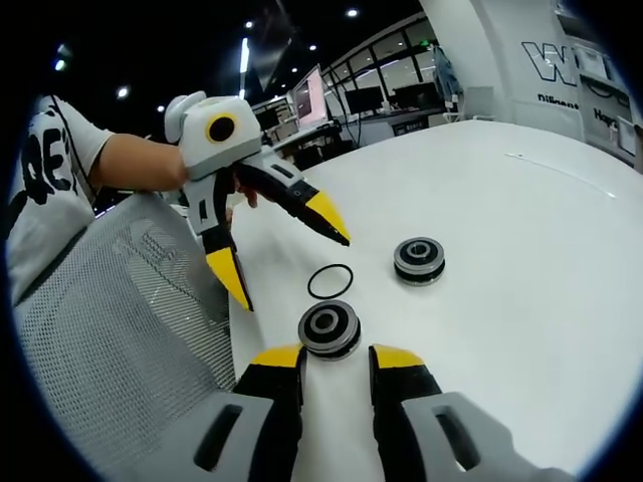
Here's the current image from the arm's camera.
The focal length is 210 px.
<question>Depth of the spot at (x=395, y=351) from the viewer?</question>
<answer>The spot at (x=395, y=351) sits about 9.2 cm away.</answer>
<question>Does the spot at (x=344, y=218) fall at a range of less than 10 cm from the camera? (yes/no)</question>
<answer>No.</answer>
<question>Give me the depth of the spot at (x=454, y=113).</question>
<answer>I'd estimate 161.7 cm.</answer>
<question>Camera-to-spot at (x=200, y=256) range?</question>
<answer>26.6 cm.</answer>
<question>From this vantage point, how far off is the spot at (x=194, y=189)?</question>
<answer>It's roughly 15.8 cm from the lens.</answer>
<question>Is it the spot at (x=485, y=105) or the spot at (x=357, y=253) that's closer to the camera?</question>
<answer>The spot at (x=357, y=253) is closest.</answer>
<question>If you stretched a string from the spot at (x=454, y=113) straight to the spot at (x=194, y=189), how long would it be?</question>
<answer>I get 242.8 cm.</answer>
